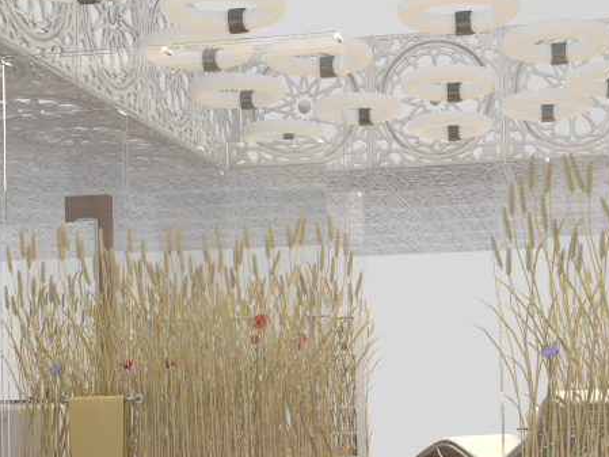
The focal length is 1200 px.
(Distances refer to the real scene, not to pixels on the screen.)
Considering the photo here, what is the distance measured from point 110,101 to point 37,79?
1.36ft

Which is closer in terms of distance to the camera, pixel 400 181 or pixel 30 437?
pixel 30 437

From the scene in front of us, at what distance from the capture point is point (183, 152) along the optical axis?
19.9ft

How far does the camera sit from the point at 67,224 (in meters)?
6.16

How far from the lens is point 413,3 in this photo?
691cm

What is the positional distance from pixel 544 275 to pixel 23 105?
3105mm

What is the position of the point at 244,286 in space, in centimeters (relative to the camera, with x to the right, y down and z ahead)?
(-29, 29, 591)

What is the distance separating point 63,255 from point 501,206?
2600 mm

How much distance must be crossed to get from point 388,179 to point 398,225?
3.49m

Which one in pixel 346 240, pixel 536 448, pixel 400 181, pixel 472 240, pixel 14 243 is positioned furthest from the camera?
pixel 472 240

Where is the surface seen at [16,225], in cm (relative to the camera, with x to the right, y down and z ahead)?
(-146, -1, 622)

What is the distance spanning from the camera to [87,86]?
622 centimetres

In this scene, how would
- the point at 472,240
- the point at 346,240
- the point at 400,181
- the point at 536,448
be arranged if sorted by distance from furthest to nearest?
the point at 472,240, the point at 400,181, the point at 346,240, the point at 536,448

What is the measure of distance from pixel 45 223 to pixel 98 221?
283mm

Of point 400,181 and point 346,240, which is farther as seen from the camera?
point 400,181

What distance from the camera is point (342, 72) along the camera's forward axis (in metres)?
5.94

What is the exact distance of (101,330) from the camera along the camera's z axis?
6054mm

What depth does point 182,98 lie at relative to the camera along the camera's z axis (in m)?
6.10

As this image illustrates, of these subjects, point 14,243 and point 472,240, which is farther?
point 472,240

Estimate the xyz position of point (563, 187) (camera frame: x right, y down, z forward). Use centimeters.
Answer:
(95, -15, 438)

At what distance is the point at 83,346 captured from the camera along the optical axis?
6.07m

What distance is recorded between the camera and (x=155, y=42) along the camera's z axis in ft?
25.1

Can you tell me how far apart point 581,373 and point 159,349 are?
94.8 inches
